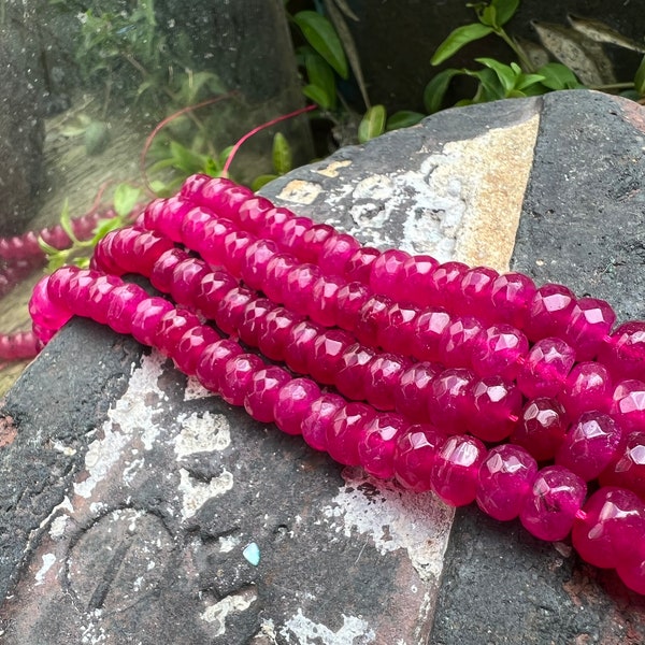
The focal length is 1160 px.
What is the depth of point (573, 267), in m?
0.152
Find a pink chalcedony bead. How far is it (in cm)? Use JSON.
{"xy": [608, 527], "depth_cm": 11.9}
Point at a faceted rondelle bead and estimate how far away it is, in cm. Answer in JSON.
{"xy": [505, 482], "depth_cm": 12.4}
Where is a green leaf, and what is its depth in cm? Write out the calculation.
Pixel: (323, 40)
Endpoints: (301, 11), (348, 74)
Size in the image = √((348 - 301)² + (74 - 11)²) = 79 px
True size ≈ 1.7 cm
Depth = focal length · true size / size in the image = 1160 · 1.7 / 79 = 25.0 cm
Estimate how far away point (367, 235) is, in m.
0.165
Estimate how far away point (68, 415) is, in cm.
15.5
